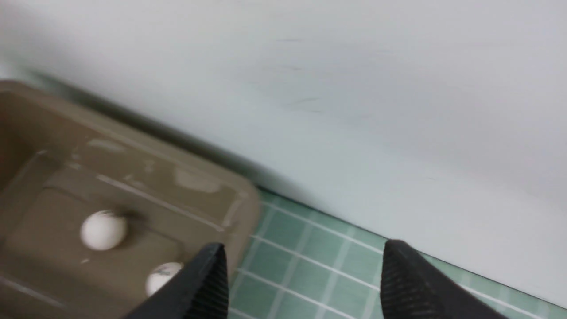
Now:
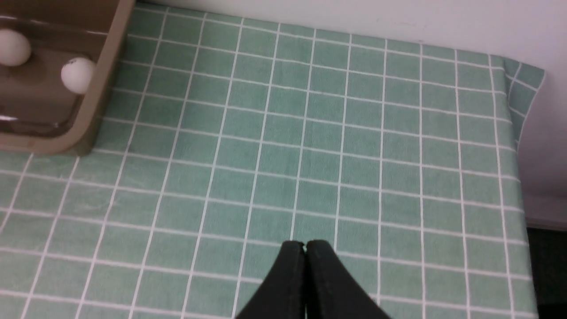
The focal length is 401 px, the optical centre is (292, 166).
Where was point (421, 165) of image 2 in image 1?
out of view
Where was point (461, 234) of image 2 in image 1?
out of view
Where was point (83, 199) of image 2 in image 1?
out of view
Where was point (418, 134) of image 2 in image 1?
out of view
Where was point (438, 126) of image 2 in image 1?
out of view
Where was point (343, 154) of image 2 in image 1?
out of view
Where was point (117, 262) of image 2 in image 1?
out of view
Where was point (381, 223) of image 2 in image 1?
out of view
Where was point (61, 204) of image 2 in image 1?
out of view
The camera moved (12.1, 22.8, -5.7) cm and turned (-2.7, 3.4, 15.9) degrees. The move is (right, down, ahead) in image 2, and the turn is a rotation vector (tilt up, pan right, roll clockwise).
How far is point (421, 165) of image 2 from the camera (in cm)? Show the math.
Same point in image 1: out of view, so can't triangulate
Depth ≈ 48.5 cm
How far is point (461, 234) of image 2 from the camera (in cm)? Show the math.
Same point in image 1: out of view, so can't triangulate
Depth ≈ 45.9 cm
